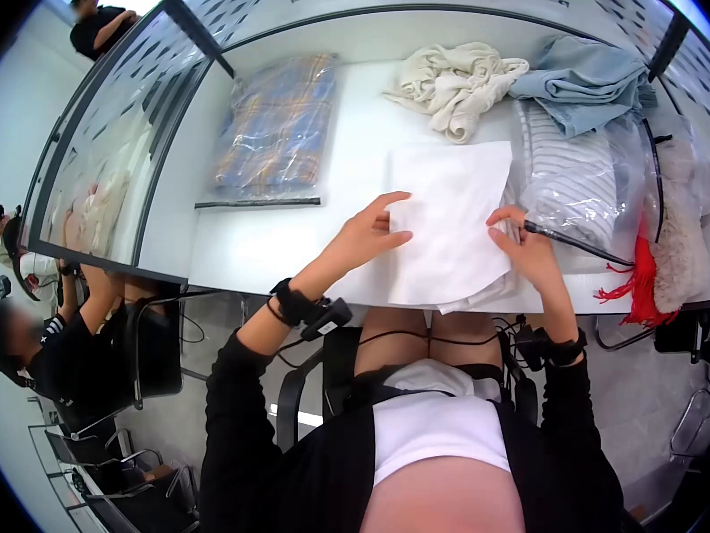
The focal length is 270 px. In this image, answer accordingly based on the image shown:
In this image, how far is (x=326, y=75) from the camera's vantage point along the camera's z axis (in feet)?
1.448

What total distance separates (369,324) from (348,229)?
12.55 inches

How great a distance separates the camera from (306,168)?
0.417m

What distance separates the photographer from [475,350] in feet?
1.697

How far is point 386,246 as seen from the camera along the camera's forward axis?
0.322 m

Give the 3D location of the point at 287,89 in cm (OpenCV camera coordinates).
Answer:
(-13.7, -35.0, 44.9)

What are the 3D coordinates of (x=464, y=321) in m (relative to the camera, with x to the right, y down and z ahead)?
(0.233, 0.118, 0.543)

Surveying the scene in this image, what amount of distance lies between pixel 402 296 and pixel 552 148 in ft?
0.998

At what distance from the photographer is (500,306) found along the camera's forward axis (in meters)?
0.332

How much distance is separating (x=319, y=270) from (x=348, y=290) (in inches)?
4.23

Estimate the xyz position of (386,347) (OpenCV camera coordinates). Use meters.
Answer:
(0.065, 0.168, 0.547)

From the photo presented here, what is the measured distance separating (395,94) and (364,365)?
536mm

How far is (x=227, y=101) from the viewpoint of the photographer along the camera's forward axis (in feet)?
1.521

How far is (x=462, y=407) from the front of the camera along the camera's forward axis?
0.784 feet

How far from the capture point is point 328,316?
33.4 cm

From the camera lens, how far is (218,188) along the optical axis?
0.457m
